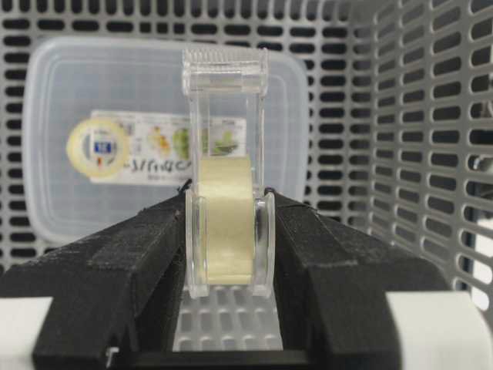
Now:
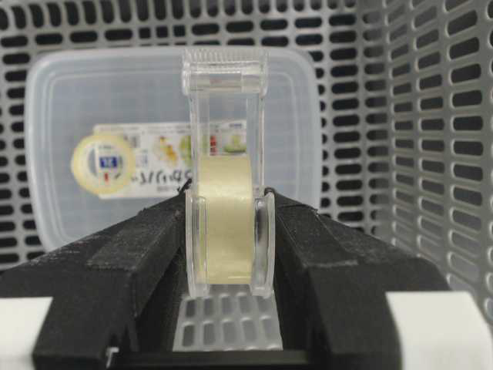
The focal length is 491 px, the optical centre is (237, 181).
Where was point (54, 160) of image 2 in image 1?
[49, 142]
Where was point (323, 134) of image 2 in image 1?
[310, 139]
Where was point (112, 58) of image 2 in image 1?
[114, 48]
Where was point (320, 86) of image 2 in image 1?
[309, 93]
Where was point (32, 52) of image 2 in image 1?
[33, 36]
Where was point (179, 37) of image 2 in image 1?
[179, 34]
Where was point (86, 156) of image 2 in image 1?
[81, 140]
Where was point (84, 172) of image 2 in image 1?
[78, 155]
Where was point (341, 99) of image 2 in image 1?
[328, 107]
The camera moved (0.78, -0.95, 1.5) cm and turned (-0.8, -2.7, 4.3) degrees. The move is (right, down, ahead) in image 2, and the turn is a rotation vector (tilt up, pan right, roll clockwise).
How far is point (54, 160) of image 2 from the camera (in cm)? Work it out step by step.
Match in image 1: (49, 142)
Lens distortion: small
Corrected for the turn = (49, 142) rotated by (0.8, 2.7, -4.3) degrees = (72, 149)
Parallax in x = 72 − 54 = 18 px
Pixels from centre = 72 − 237 = -165 px
Depth = (focal length × move right − pixels from centre × move ahead) / parallax = (491 × 0.78 − (-165) × 1.5) / 18 = (382.98 − (-247.5)) / 18 = 630.48 / 18 = 35.0 cm
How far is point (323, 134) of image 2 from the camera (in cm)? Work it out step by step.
Match in image 1: (310, 139)
Lens distortion: small
Corrected for the turn = (310, 139) rotated by (0.8, 2.7, -4.3) degrees = (330, 125)
Parallax in y = 125 − 134 = -9 px, too small to triangulate
Estimated depth ≈ 43.9 cm
